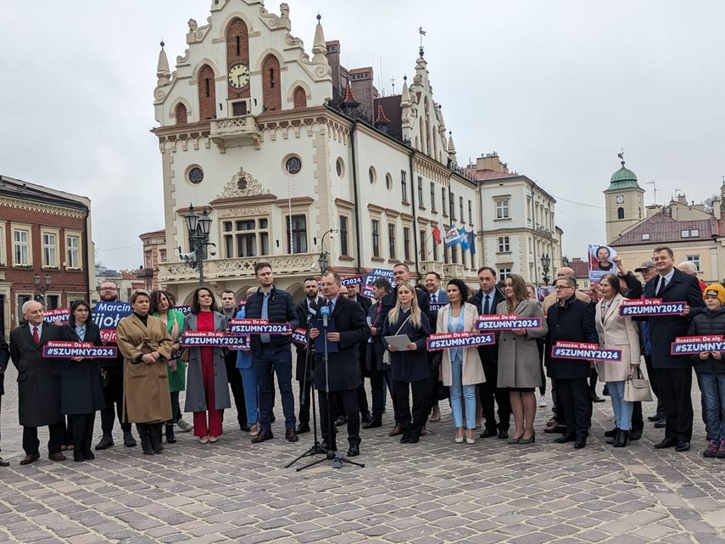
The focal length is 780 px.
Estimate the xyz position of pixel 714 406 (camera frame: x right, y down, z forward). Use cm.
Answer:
(371, 142, 801)

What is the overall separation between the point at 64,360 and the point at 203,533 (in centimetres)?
406

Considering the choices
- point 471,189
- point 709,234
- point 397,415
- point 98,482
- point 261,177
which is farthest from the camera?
point 709,234

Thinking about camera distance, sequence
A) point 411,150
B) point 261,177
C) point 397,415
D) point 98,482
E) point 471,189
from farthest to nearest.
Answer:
point 471,189 > point 411,150 > point 261,177 > point 397,415 > point 98,482

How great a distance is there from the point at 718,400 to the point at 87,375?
7156mm

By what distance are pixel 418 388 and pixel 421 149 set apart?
38768 mm

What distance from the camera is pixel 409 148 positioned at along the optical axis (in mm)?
43514

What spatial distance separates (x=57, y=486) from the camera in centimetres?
795

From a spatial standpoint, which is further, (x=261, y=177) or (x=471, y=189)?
(x=471, y=189)

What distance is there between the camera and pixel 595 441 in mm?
9080

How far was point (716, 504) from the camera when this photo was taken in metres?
6.19

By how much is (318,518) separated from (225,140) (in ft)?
99.8

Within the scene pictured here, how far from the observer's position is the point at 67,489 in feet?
25.6

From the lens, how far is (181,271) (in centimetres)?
3525

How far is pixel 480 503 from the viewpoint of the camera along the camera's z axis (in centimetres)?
652

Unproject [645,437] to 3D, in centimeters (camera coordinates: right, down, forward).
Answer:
(345, 202, 931)

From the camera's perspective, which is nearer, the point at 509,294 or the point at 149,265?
the point at 509,294

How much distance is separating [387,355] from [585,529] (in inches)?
187

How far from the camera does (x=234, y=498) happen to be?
7.05m

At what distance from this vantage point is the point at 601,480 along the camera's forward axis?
7.12m

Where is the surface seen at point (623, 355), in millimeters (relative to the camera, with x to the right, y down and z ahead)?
(2917, 929, 8547)

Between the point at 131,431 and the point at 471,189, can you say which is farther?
the point at 471,189

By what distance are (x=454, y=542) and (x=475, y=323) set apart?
406cm
